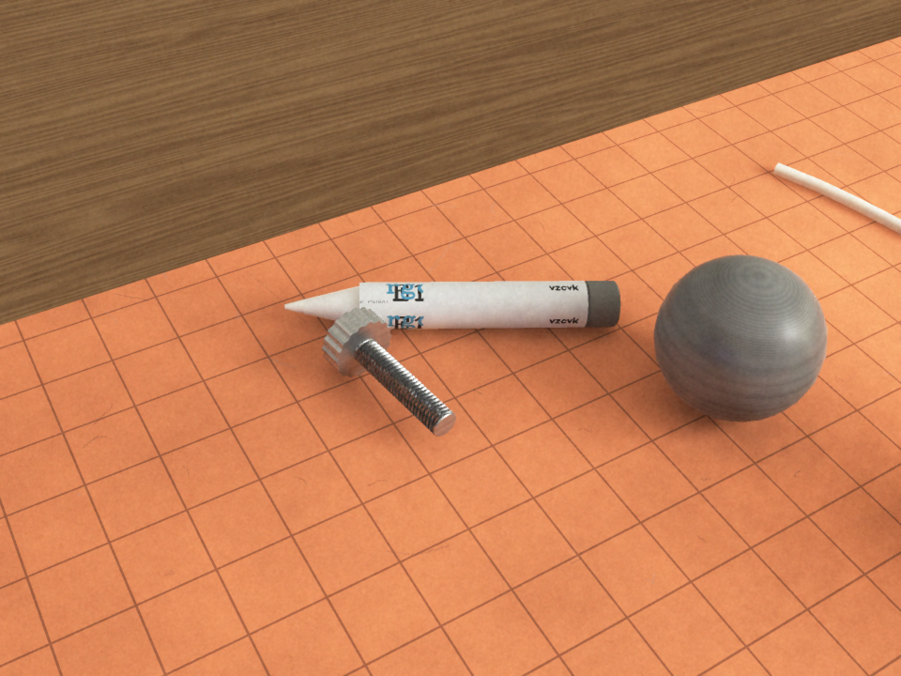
(1) Give the depth of the marker located at (475, 304) relative to the camera. (Unit: centimetres) Round it. Format: JSON
Solution: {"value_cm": 37}
(2) distance the bolt located at (367, 353) and the ball located at (740, 338)
(Unit: centimetres) Round it. Format: JSON
Solution: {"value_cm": 12}
(3) Can you estimate how far the spot at (183, 404) is from the marker located at (475, 304)? (Unit: centimetres) Round it. Format: JSON
Solution: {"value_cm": 11}
(4) What's the depth of the ball located at (740, 338) in this frame? (Unit: centimetres) Round it. Format: JSON
Solution: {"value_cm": 32}
(5) Depth of the bolt located at (367, 353) from the viewer? (Unit: centimetres) Round it. Format: JSON
Solution: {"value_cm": 35}
(6) What is the true 3D distance from the spot at (32, 523) to the spot at (46, 212)? (Unit: centimetres) Round it. Format: JSON
Solution: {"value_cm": 120}
(7) Between the spot at (544, 284) and the spot at (796, 389), which is nearer the lens? Format: JSON
Solution: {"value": "spot at (796, 389)"}
